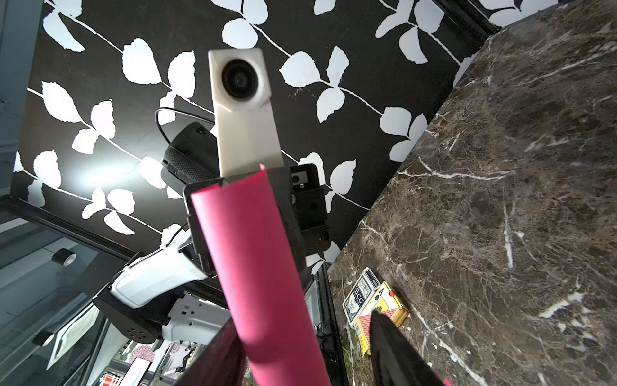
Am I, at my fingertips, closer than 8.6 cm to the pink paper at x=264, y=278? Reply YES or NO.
YES
